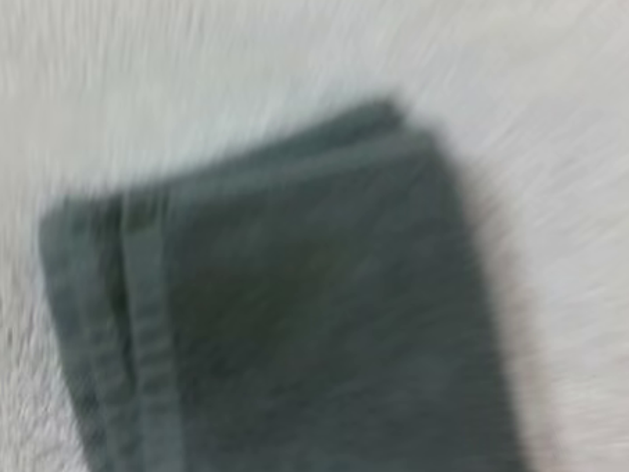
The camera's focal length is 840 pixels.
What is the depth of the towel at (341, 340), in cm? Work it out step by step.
Actual size ≈ 15.1 cm
Opposite edges: (73, 407), (487, 304)
Apparent size = √((487 − 73)² + (407 − 304)²) = 427 px
Depth = focal length × actual size / apparent size = 840 × 15.1 / 427 = 29.7 cm
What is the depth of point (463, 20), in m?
0.301
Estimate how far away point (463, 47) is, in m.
0.302
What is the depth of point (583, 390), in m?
0.310
